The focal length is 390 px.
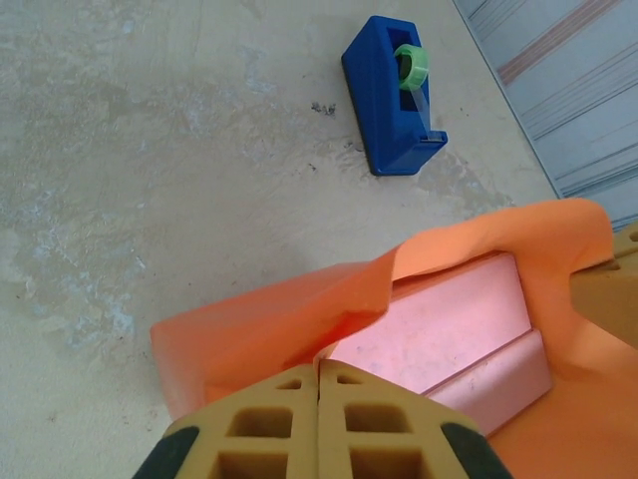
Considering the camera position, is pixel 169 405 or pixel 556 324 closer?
pixel 556 324

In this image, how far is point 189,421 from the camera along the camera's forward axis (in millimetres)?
66

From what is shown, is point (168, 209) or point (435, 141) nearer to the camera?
point (168, 209)

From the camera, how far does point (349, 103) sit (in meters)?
0.433

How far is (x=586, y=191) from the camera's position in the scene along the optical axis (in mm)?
605

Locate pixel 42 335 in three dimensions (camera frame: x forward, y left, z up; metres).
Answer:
(0.254, 0.180, -0.065)

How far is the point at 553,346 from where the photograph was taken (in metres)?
0.170

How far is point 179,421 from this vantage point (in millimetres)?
67

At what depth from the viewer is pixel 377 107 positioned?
1.311 feet

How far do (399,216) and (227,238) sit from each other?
188 millimetres

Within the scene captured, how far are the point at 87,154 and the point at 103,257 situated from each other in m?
0.084

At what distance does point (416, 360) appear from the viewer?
14.2 cm

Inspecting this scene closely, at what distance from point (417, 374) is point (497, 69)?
666 millimetres

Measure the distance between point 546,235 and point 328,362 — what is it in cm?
10.5

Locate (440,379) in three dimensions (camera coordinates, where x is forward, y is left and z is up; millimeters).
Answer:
(147, -47, -54)

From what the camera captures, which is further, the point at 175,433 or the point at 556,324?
the point at 556,324

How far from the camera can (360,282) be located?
91 millimetres

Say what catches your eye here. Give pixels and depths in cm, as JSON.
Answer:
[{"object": "gift box", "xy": [439, 319], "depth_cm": 14.8}, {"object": "blue tape dispenser", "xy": [387, 96], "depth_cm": 38.6}]
